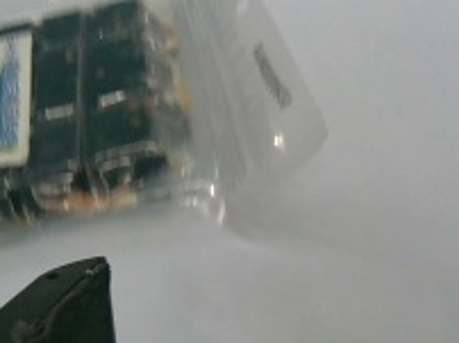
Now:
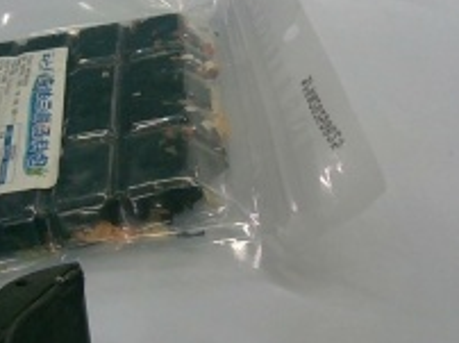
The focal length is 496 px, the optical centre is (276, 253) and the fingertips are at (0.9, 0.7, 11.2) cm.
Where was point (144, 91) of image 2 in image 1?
[107, 72]
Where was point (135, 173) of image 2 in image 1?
[102, 146]
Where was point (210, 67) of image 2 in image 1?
[170, 46]
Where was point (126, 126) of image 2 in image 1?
[91, 103]
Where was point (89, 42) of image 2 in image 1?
[52, 30]
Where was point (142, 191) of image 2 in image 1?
[109, 163]
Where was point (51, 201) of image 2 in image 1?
[23, 175]
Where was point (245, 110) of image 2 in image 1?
[204, 82]
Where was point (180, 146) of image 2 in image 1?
[144, 119]
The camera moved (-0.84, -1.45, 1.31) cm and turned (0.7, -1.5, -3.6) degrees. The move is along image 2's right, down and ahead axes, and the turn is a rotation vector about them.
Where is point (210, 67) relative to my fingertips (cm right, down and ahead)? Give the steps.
Match in image 1: (170, 46)
Lens distortion: small
Corrected for the turn = (170, 46) rotated by (-0.7, 1.5, 3.6) degrees = (197, 48)
Shift in y = 48 - 67 = -19 px
Pixels from centre = 48 - 253 = -205 px
Depth = (focal length * move down - pixels from centre * move ahead) / shift = (496 * (-1.45) - (-205) * 1.31) / (-19) = (-719.2 - (-268.55)) / (-19) = -450.65 / (-19) = 23.7 cm
Right of the camera = (x - centre x) * depth / focal length = (210 - 276) * 23.7 / 496 = -3.2 cm
Down from the camera = (y - centre y) * depth / focal length = (67 - 253) * 23.7 / 496 = -8.9 cm
From the fingertips = (right, down, depth) - fingertips = (-3.2, -8.9, 23.7) - (0.9, 0.7, 11.2) = (-4.1, -9.6, 12.5) cm
Between the fingers? no
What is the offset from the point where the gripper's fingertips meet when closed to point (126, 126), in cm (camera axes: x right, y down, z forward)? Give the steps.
Match in image 1: (91, 103)
Lens distortion: small
Corrected for the turn = (91, 103) rotated by (-0.7, 1.5, 3.6) degrees = (116, 100)
Shift in y = 100 - 126 = -26 px
Pixels from centre = 100 - 253 = -153 px
Depth = (focal length * move down - pixels from centre * move ahead) / shift = (496 * (-1.45) - (-153) * 1.31) / (-26) = (-719.2 - (-200.43)) / (-26) = -518.77 / (-26) = 20.0 cm
Right of the camera = (x - centre x) * depth / focal length = (126 - 276) * 20.0 / 496 = -6.0 cm
Down from the camera = (y - centre y) * depth / focal length = (126 - 253) * 20.0 / 496 = -5.1 cm
From the fingertips = (right, down, depth) - fingertips = (-6.0, -5.1, 20.0) - (0.9, 0.7, 11.2) = (-6.9, -5.8, 8.8) cm
Between the fingers? no
